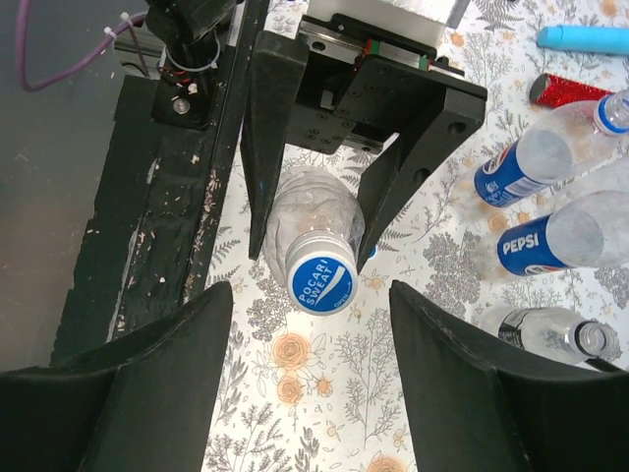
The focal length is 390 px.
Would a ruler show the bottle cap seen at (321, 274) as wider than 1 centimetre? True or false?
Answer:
True.
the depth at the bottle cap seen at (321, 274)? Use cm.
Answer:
From the lens, the bottle cap seen at (321, 274) is about 15.6 centimetres away.
